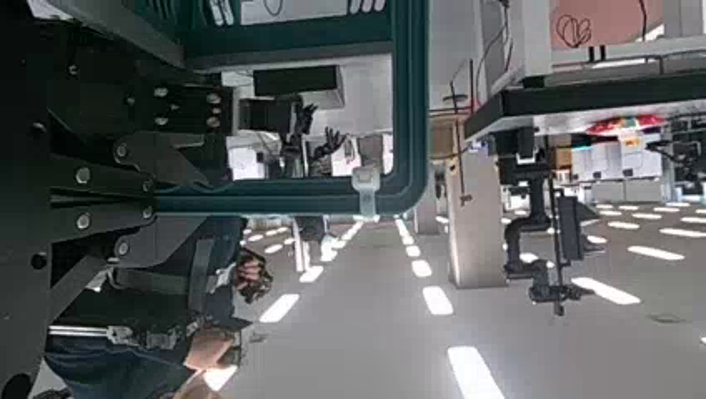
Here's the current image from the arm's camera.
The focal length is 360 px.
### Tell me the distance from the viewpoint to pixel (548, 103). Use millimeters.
1262 millimeters.

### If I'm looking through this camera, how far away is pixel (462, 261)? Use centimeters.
586.3 centimeters.

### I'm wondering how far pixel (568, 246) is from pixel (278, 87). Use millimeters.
3632 millimeters.

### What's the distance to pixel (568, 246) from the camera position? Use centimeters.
411.3 centimeters.

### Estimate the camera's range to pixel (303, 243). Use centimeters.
264.4 centimeters.

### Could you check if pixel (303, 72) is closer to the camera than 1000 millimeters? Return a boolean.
False

